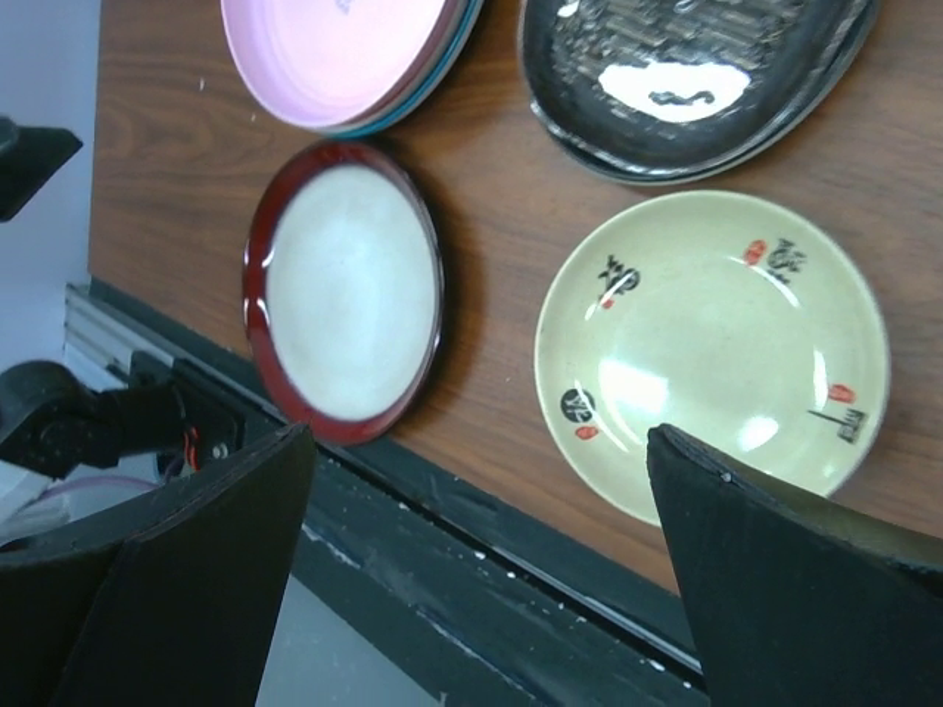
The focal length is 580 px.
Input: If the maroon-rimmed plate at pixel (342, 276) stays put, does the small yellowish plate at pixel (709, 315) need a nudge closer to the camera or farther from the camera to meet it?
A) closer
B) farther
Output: B
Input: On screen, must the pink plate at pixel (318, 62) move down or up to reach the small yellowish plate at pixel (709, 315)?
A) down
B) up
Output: A
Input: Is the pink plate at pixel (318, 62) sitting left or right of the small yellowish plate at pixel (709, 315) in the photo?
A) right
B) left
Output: B
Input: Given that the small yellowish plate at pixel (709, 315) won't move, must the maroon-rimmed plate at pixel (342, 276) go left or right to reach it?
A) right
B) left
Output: A
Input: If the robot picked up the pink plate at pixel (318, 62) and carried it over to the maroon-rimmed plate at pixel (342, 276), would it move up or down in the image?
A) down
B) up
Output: A
